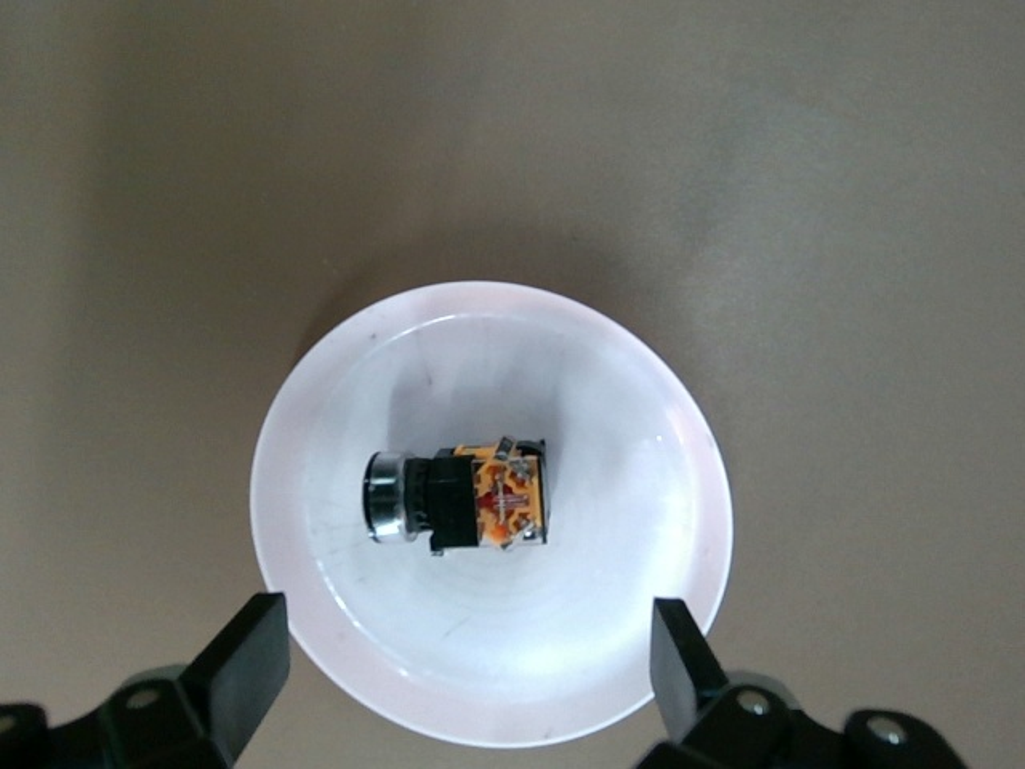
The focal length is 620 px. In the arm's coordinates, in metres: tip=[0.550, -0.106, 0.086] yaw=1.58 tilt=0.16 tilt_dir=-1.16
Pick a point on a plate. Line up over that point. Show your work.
Plate: pixel (482, 648)
Where the gripper would land: (508, 526)
Gap right in the picture ≈ -0.016 m
Gap up in the picture ≈ -0.066 m
Picture right, in the arm's axes = (cos(yaw), sin(yaw)) = (cos(1.58), sin(1.58)) = (-0.009, 1.000)
Picture up, in the arm's axes = (-sin(yaw), cos(yaw)) = (-1.000, -0.009)
Move = gap right * picture right + gap up * picture up = -0.016 * (-0.009, 1.000) + (-0.066) * (-1.000, -0.009) = (0.066, -0.015) m
New position = tip + move = (0.550, -0.106) + (0.066, -0.015) = (0.616, -0.121) m
Distance to move = sqrt(0.066^2 + (-0.015)^2) = 0.068 m
Lined up to begin with (within 0.02 m)? 0.068 >= 0.02, so no
